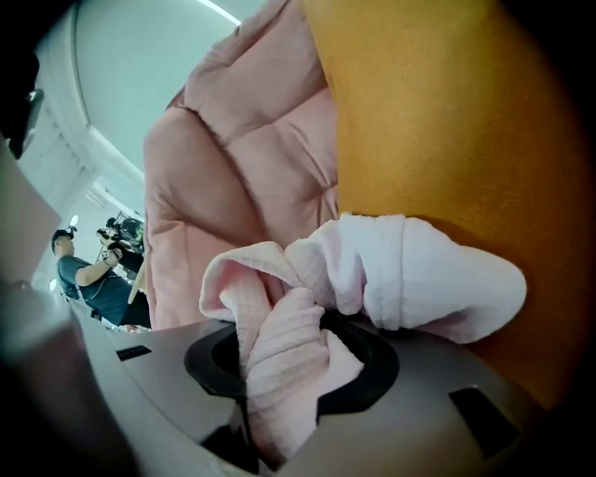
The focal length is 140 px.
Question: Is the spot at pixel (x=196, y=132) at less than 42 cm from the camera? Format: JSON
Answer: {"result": true}

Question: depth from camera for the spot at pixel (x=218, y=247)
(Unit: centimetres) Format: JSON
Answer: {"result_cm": 19}

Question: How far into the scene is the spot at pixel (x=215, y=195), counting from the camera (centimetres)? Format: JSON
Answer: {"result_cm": 20}

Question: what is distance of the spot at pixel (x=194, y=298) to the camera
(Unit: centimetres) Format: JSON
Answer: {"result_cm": 13}

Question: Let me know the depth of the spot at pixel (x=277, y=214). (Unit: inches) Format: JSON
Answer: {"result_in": 9}

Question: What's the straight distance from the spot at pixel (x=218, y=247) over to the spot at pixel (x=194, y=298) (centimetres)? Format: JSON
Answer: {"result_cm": 8}

